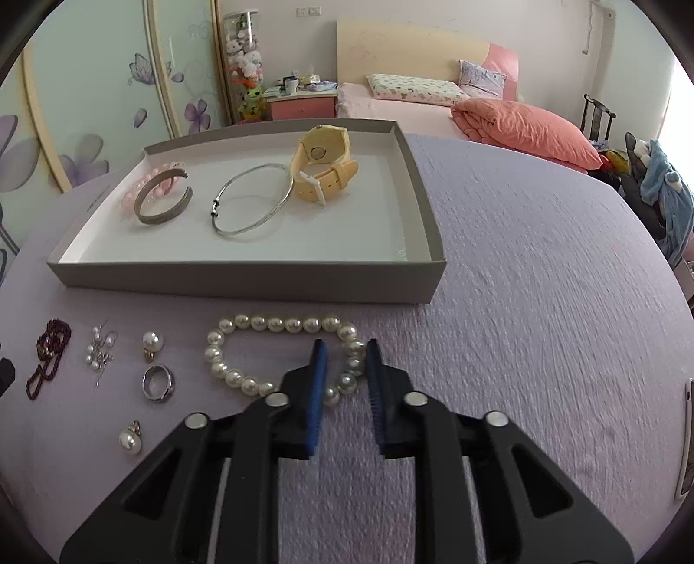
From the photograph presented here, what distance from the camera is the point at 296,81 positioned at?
1452 mm

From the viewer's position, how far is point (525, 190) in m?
0.235

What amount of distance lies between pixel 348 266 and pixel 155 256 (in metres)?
0.157

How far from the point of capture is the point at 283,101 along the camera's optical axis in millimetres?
1463

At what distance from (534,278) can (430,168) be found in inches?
5.89

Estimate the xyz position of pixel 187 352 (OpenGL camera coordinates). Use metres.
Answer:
(-0.088, -0.039, -0.126)

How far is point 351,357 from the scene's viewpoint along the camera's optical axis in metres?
0.127

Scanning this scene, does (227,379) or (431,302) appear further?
(431,302)

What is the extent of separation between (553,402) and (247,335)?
177 millimetres

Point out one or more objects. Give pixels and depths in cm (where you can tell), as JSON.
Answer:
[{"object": "pearl bracelet", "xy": [282, 355]}, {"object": "orange duvet", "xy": [528, 126], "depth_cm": 77.9}, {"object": "ring", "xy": [147, 392]}]

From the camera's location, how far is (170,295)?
0.148 meters

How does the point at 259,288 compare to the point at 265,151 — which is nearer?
the point at 259,288

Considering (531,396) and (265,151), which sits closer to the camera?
(531,396)

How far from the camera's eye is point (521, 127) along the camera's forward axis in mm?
784

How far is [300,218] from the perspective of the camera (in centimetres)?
18.9

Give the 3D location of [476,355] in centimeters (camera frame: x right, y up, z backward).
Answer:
(7.0, -3.9, -12.7)

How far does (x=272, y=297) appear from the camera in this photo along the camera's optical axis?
14.3cm

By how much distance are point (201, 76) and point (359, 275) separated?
197.1 centimetres
